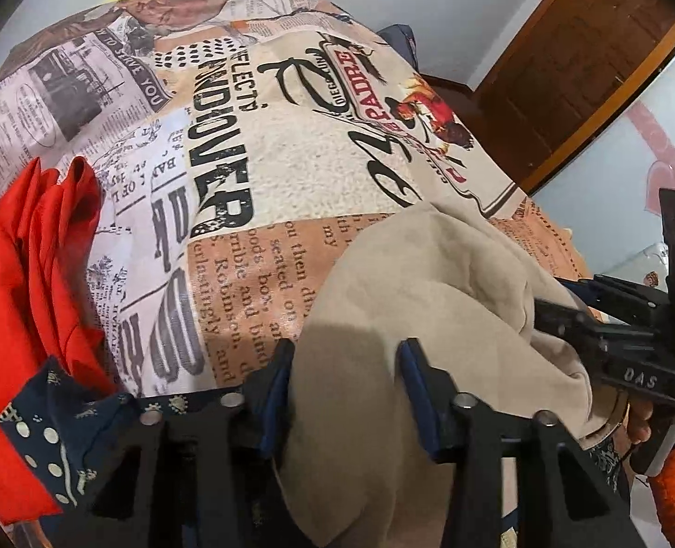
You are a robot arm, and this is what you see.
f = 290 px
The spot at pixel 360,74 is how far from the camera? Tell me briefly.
31.9cm or so.
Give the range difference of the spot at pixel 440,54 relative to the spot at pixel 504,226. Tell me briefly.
Just about 104.0cm.
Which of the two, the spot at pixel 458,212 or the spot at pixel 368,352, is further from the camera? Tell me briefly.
The spot at pixel 458,212, I'd say.
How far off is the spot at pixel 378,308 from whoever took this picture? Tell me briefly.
About 11.4cm.
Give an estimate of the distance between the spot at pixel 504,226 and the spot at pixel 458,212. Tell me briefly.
Just about 16.3cm.
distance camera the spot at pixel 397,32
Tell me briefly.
95.9cm or so.
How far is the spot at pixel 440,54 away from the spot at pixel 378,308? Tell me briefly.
They're about 194.7cm apart.
